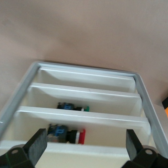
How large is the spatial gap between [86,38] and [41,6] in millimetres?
112

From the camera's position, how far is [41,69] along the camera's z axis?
1.163ft

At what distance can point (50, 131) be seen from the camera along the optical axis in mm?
279

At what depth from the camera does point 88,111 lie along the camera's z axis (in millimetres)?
334

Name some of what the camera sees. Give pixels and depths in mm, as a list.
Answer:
- top drawer (87, 154): 209 mm

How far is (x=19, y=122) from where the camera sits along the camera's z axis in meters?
0.26

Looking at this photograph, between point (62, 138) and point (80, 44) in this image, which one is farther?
point (80, 44)

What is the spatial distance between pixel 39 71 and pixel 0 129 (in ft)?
0.56

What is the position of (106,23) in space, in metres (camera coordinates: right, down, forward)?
(0.050, -0.132, 0.293)

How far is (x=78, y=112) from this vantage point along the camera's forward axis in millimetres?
263

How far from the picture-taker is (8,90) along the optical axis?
0.46m

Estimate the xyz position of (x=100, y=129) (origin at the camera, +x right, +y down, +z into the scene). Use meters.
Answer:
(0.035, 0.095, 0.280)

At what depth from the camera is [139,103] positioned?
299mm

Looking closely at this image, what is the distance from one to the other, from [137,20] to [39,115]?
0.28m

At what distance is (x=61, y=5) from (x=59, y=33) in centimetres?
5.9

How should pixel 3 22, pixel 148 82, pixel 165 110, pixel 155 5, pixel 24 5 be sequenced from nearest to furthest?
pixel 155 5 → pixel 24 5 → pixel 3 22 → pixel 148 82 → pixel 165 110

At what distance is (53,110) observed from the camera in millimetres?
260
